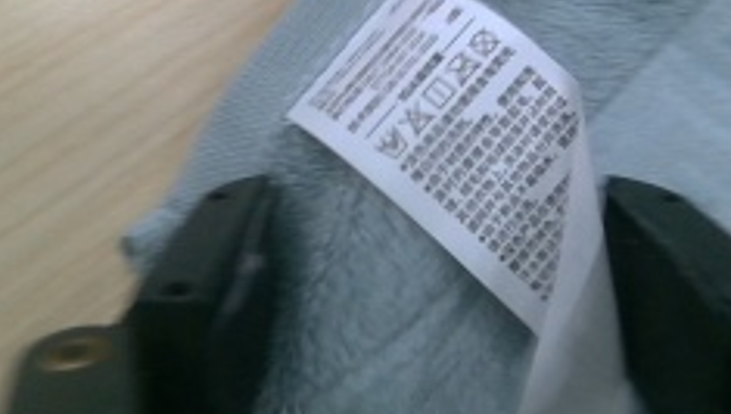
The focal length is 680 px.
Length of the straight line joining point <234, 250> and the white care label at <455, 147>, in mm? 39 mm.
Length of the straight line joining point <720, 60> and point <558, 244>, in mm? 59 mm.
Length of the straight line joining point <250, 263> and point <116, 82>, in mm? 69 mm.
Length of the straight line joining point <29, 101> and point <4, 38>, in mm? 18 mm.
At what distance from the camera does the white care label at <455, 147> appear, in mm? 103 mm.
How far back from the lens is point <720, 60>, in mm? 127 mm.
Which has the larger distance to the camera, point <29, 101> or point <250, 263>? Point <29, 101>.
